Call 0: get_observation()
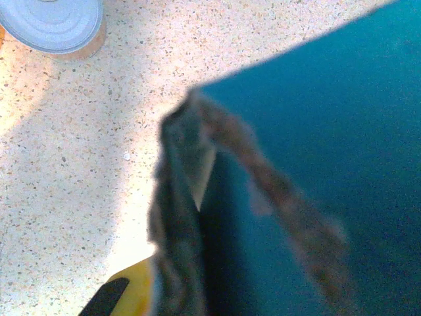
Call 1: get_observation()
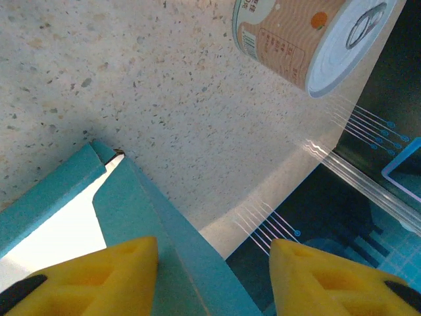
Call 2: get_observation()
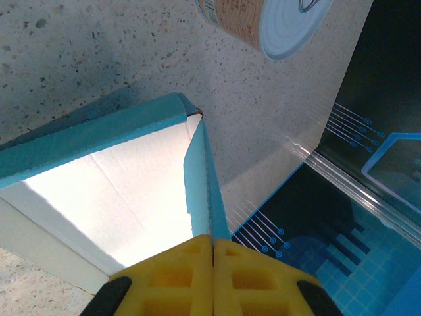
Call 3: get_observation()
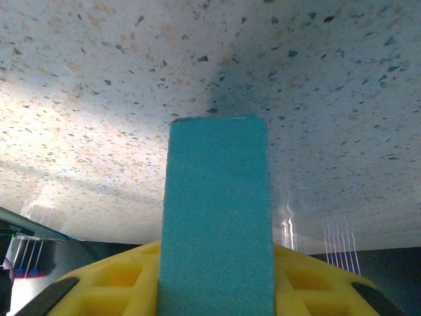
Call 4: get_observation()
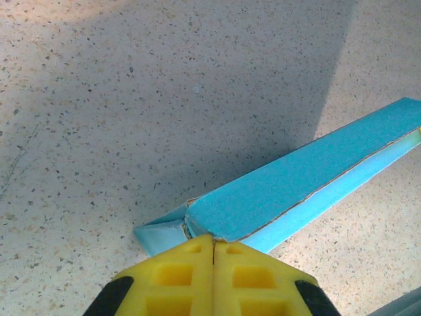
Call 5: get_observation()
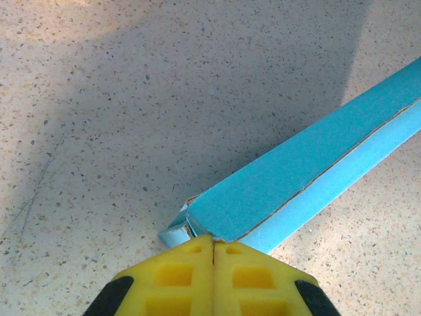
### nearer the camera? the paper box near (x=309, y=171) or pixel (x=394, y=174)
the paper box near (x=309, y=171)

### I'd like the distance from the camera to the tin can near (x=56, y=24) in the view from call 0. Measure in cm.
19.4 centimetres

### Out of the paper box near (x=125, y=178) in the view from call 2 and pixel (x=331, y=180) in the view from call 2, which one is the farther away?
pixel (x=331, y=180) in the view from call 2

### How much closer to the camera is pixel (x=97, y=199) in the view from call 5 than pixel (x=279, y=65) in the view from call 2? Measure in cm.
11.1 centimetres

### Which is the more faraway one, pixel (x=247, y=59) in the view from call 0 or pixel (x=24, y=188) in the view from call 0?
pixel (x=247, y=59) in the view from call 0

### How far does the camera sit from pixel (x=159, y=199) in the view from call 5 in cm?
22.3 centimetres

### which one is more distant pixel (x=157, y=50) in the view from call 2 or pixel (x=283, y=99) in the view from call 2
pixel (x=283, y=99) in the view from call 2

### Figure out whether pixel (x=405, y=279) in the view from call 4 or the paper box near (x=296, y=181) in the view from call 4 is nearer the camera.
the paper box near (x=296, y=181) in the view from call 4

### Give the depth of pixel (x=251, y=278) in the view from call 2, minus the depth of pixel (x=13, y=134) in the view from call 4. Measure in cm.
-11.3 centimetres

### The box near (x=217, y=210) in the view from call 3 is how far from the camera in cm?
6.5 centimetres

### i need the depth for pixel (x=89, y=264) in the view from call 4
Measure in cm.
19.4 centimetres

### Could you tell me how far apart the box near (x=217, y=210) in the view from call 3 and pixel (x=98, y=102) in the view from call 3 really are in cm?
6.8 centimetres

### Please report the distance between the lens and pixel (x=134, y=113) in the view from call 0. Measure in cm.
28.2 centimetres

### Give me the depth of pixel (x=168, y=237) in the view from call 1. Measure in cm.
10.1 centimetres

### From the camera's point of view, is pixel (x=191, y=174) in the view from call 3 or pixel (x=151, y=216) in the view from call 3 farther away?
pixel (x=151, y=216) in the view from call 3

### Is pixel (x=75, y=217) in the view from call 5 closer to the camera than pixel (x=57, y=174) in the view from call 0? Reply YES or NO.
YES

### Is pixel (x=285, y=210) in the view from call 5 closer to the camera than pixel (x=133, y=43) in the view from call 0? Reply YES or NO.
YES

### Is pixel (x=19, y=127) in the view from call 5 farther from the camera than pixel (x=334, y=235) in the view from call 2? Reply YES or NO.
NO

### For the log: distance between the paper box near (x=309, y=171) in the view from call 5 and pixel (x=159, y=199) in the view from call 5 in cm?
14.4 centimetres

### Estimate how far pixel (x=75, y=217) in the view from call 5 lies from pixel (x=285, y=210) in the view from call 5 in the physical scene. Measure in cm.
16.9 centimetres

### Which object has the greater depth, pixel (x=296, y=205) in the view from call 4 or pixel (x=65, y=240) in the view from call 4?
pixel (x=65, y=240) in the view from call 4

